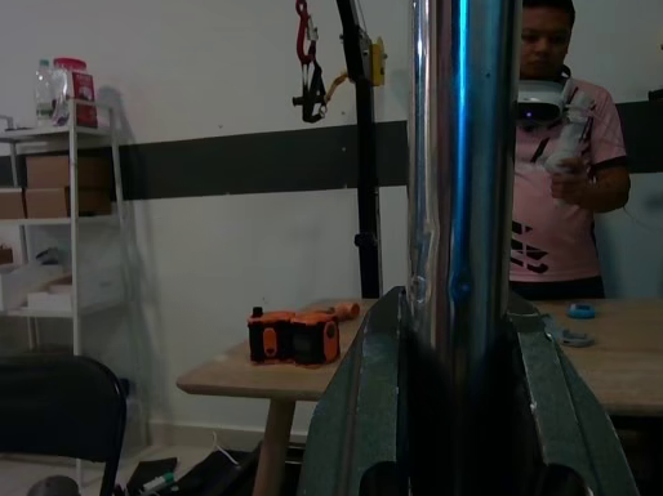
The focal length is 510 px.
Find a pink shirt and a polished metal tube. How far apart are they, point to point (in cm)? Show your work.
Pink shirt: at (565, 229), depth ≈ 117.5 cm
Polished metal tube: at (465, 10), depth ≈ 7.4 cm
Gap in the image plane ≈ 36.0 cm
Depth gap = 117.5 - 7.4 = 110.1 cm
Straight-line distance = √(gap in the image plane² + depth gap²) = √(36.0² + 110.1²) = 115.8 cm
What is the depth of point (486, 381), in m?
0.080
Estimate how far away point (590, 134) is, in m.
1.179
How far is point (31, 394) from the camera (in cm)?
87.9
